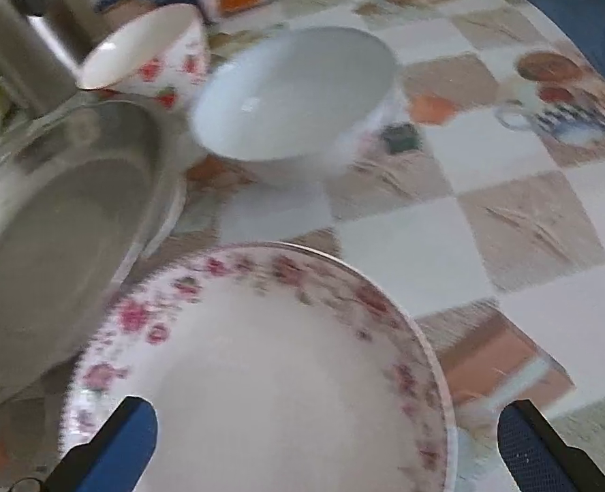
Operator: Tell me the distance from the viewpoint to the floral plate seen at (262, 398).
Robot: Approx. 7 inches.
Operator: Checking: how far is the point at (222, 318) from my camera right now?
Robot: Approx. 8 inches.
Operator: Estimate the distance from the camera to the point at (176, 28).
Robot: Approx. 13 inches.
